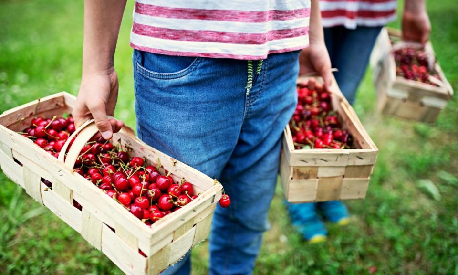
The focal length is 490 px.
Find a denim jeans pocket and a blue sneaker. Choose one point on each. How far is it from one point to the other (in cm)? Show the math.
Denim jeans pocket: pixel (164, 65), depth ≈ 80.6 cm
Blue sneaker: pixel (307, 222), depth ≈ 149.8 cm
Offset across the image ≈ 50.9 cm
Depth offset = 149.8 - 80.6 = 69.2 cm
Straight-line distance = √(offset across the image² + depth offset²) = √(50.9² + 69.2²) = 85.9 cm
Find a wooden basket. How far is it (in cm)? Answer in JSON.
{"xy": [328, 162], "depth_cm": 101.1}
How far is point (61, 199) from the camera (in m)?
0.836
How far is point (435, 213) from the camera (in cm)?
159.2
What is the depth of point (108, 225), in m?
0.787
